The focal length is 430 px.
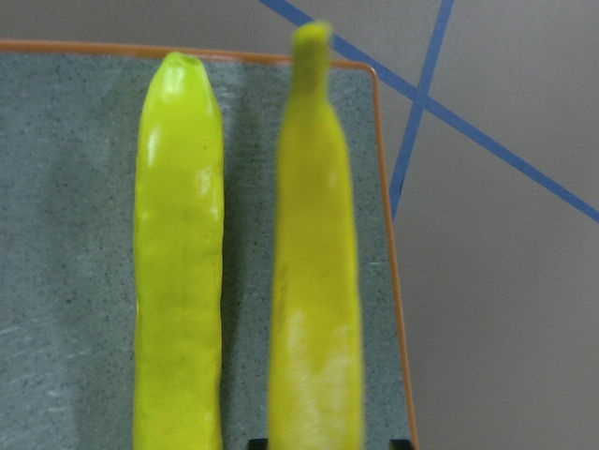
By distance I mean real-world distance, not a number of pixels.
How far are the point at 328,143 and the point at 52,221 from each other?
11.6cm

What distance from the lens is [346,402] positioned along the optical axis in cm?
17.5

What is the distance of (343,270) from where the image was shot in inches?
7.12

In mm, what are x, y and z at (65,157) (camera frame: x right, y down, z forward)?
(-90, -27, 166)

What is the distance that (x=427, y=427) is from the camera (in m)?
0.30

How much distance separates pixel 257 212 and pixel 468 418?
236 millimetres

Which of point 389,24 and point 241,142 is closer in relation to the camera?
point 241,142

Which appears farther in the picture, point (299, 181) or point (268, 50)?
point (268, 50)

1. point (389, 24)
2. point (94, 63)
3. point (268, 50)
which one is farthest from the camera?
point (389, 24)

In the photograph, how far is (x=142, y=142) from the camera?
0.16 m

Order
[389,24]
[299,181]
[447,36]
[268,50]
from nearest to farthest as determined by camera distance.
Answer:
[299,181] < [268,50] < [389,24] < [447,36]

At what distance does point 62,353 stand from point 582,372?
41.8 centimetres

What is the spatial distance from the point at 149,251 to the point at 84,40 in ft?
0.39

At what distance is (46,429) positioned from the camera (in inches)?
6.47

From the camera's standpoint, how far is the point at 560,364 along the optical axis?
0.37m

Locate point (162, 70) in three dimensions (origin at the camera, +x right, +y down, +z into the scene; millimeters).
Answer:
(-51, -58, 162)

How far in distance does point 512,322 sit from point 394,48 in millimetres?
229

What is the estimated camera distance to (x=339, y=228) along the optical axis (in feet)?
0.60

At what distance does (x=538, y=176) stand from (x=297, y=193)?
0.27 m

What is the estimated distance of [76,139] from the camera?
166 mm

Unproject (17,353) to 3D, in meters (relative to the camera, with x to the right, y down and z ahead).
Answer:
(-0.105, 0.047, 0.161)

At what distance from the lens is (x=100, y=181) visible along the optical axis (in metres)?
0.17

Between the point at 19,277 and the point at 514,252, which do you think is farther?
the point at 514,252
